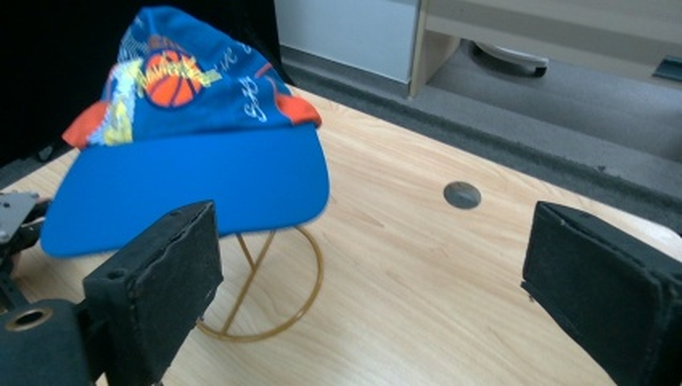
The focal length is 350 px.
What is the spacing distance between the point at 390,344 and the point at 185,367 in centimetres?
19.8

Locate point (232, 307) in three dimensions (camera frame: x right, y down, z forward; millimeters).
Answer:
(-115, 123, 371)

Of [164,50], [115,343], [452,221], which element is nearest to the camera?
[115,343]

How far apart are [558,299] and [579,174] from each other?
1.49m

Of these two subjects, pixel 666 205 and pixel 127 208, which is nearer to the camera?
pixel 127 208

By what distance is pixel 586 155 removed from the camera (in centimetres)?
135.0

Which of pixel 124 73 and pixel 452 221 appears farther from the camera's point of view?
pixel 452 221

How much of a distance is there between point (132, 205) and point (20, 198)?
26.7cm

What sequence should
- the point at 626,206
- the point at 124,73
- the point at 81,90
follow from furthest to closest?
the point at 81,90 > the point at 626,206 > the point at 124,73

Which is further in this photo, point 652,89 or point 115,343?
point 652,89

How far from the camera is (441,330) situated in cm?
34.9

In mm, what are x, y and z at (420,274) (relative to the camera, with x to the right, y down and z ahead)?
(90, 91, 391)

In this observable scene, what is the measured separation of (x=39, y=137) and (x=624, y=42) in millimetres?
2123

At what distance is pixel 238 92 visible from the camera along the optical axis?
0.653 feet

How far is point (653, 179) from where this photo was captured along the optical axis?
126.0 cm

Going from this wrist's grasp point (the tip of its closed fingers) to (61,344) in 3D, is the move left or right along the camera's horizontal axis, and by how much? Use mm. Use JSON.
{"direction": "left", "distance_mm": 50}

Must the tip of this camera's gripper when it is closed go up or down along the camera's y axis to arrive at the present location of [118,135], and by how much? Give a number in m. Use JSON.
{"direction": "up", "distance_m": 0.038}

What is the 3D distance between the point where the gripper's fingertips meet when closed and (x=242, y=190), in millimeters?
80

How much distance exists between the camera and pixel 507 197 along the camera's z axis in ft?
1.52

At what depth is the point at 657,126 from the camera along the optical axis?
1459mm

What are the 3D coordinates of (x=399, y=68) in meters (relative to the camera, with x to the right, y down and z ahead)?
(0.266, -0.558, 1.567)

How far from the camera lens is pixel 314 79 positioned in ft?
5.88

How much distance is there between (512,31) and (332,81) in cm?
84.6

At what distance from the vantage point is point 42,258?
1.377ft

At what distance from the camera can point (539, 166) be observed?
1.33 metres

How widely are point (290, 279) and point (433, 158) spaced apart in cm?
27.3

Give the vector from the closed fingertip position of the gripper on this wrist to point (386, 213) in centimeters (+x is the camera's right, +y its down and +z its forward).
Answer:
(5.1, 2.0, 33.8)
